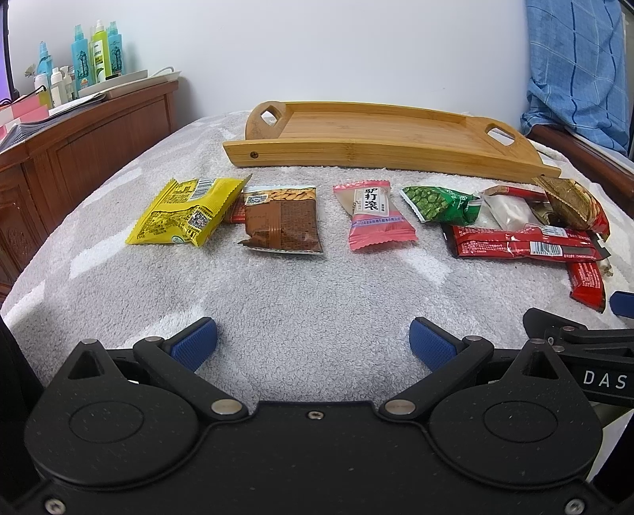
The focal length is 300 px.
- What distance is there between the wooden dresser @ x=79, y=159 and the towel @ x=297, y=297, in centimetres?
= 42.1
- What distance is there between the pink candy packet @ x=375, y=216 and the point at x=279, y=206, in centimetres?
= 6.4
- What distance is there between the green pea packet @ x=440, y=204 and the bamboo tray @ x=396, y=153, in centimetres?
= 9.0
